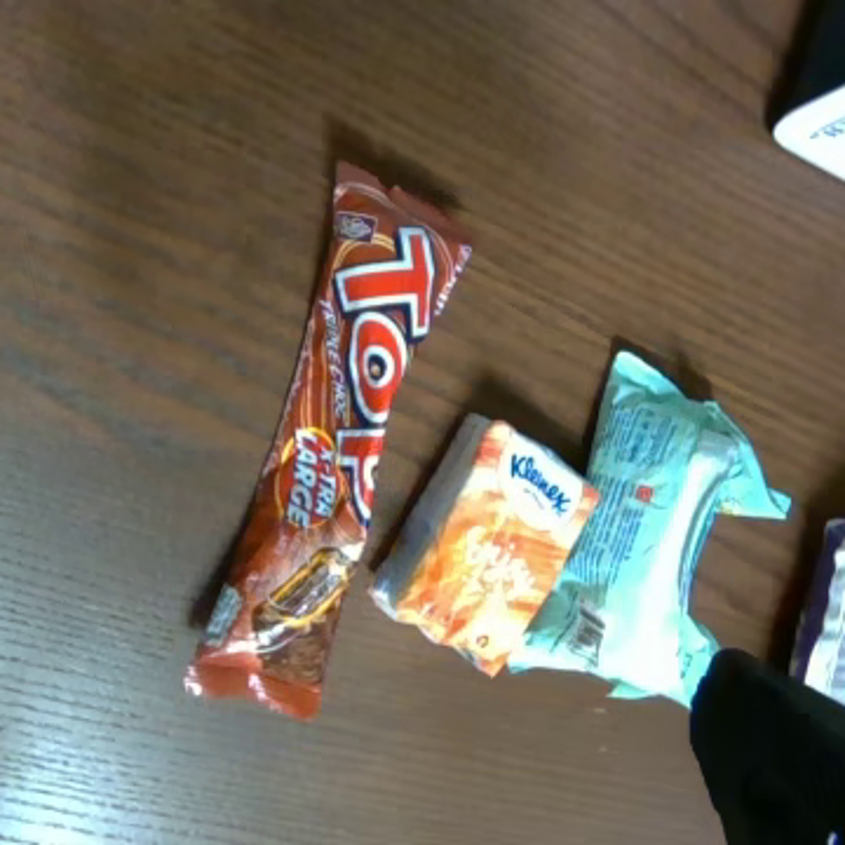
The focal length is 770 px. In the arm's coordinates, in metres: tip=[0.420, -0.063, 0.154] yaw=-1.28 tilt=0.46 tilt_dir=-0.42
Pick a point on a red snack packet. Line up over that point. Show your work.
Red snack packet: pixel (397, 257)
Spot straight below the gripper: (170, 475)
Error right in the image ≈ 0.063 m
Error up in the image ≈ 0.069 m
Image right, in the arm's axes = (cos(yaw), sin(yaw)) = (cos(-1.28), sin(-1.28)) = (0.287, -0.958)
Image up, in the arm's axes = (-sin(yaw), cos(yaw)) = (0.958, 0.287)
Move = error right * image right + error up * image up = 0.063 * (0.287, -0.958) + 0.069 * (0.958, 0.287) = (0.084, -0.041) m
New position = tip + move = (0.420, -0.063) + (0.084, -0.041) = (0.504, -0.104) m
Distance to move = sqrt(0.084^2 + (-0.041)^2) = 0.093 m
Lined up before the move (within 0.02 m)? 0.093 >= 0.02, so no
